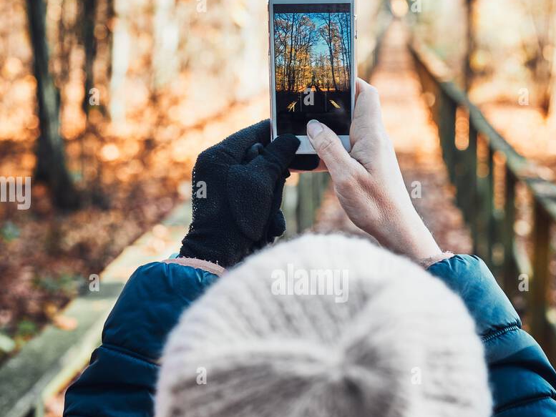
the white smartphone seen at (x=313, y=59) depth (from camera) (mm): 1200
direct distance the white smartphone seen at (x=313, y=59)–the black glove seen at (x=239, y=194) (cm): 18
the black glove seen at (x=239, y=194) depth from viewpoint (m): 1.08
